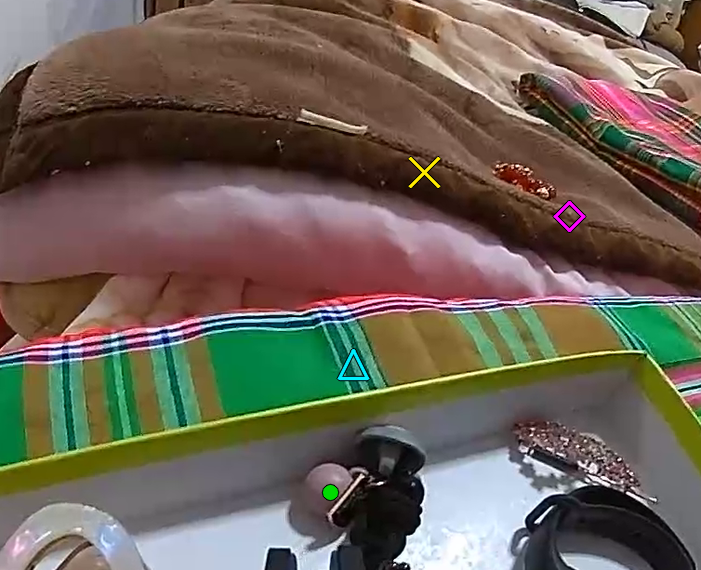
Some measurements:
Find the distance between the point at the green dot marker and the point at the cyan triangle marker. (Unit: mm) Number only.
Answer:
61
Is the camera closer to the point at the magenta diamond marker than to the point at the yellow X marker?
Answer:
No.
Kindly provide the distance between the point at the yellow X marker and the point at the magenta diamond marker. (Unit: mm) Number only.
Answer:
129
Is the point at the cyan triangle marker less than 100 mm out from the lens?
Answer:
No.
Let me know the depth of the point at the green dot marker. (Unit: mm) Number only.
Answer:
150
